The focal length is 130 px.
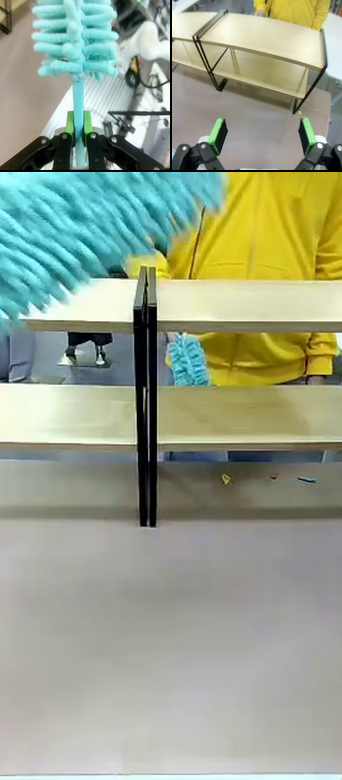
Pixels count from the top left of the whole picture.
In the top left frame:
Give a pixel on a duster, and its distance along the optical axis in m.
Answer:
(74, 39), 0.091 m

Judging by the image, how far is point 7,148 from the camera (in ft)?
1.452

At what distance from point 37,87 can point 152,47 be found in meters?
0.618

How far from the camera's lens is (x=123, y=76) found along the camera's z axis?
97.3 cm

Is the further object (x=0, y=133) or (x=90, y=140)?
(x=0, y=133)

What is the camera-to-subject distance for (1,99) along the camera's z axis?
46.6 cm

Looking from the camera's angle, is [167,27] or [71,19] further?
[167,27]

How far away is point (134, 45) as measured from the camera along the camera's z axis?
2.389ft

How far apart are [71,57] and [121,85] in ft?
3.011

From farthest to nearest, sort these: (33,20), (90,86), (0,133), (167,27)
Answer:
(167,27) → (90,86) → (33,20) → (0,133)

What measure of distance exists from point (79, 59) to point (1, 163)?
0.613m

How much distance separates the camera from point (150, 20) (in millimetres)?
1485

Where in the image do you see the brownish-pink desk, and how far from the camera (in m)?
(9, 102), 0.481 m

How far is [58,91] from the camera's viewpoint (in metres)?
0.593

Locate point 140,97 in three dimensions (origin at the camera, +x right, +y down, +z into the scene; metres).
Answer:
(0.432, 0.097, 0.943)

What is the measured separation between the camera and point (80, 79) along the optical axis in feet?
0.366

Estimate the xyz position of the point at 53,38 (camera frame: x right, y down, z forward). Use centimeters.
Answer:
(-2.4, -3.5, 9.2)

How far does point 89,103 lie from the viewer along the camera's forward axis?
819 millimetres

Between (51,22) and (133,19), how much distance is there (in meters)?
2.540
